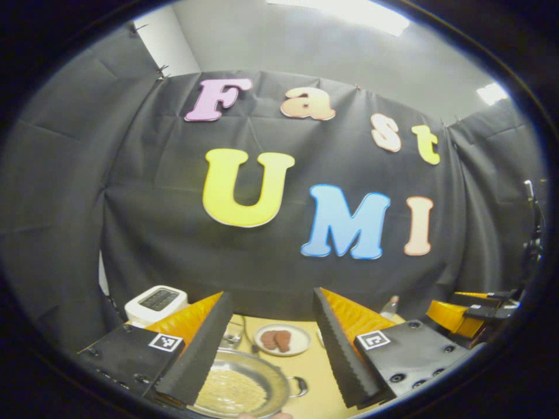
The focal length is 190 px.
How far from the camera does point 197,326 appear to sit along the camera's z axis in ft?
0.26

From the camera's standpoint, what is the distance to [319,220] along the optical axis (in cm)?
72.8

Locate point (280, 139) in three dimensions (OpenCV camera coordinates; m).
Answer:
(0.010, -0.336, 0.744)

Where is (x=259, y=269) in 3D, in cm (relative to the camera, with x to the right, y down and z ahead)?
(-7.9, 27.6, 71.3)

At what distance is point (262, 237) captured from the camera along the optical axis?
2.349 feet

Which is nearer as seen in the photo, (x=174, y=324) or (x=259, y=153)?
(x=174, y=324)

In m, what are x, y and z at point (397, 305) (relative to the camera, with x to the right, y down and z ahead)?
(0.657, 0.578, 0.729)

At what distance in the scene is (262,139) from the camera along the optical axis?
0.74 m

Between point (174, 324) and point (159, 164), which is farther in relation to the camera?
point (159, 164)

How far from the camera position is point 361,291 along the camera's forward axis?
28.60 inches

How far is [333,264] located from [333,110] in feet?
2.70

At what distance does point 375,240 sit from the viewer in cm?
73.5

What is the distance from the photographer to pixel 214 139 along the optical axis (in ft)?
2.38

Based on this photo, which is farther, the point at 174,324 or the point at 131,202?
the point at 131,202

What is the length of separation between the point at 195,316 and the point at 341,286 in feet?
2.55

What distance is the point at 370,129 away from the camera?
0.77 m

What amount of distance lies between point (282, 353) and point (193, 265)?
540mm

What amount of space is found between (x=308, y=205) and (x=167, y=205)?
0.59 m

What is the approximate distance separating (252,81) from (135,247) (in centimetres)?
113.0

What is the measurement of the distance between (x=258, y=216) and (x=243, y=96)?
67.4cm

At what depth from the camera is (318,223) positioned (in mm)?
727
